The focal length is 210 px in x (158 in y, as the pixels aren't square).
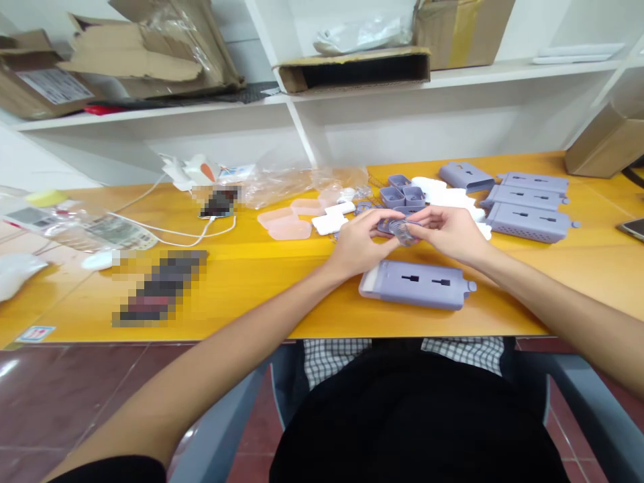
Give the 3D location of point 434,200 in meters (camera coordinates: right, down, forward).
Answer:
(0.229, -0.112, 0.401)

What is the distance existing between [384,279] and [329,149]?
84.6 cm

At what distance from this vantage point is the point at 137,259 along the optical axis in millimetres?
516

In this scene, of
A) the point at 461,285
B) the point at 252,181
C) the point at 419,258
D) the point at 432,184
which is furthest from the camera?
the point at 252,181

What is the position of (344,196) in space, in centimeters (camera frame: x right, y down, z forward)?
(5.1, -13.2, 47.3)

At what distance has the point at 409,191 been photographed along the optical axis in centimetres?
45.8

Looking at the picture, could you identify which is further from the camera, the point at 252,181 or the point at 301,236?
the point at 252,181

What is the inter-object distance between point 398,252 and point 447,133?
30.12 inches

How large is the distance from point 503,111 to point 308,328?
102.8 cm

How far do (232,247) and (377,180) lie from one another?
1.275 ft

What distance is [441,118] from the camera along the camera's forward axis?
2.282 ft

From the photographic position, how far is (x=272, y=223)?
465 mm

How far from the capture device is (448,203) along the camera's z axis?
38.9 cm

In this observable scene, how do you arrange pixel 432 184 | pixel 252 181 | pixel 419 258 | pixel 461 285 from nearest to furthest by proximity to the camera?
pixel 461 285 < pixel 419 258 < pixel 432 184 < pixel 252 181

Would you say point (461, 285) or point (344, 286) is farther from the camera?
point (344, 286)

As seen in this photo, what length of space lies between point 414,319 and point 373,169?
1.607 ft

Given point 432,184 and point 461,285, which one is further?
point 432,184

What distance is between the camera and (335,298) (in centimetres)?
32.4

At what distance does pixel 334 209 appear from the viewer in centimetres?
45.6

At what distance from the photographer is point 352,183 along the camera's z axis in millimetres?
495

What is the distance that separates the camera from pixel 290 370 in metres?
0.471

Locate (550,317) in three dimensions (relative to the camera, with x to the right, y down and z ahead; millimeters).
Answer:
(251, 114, 192)

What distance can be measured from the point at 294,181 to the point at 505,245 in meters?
0.508
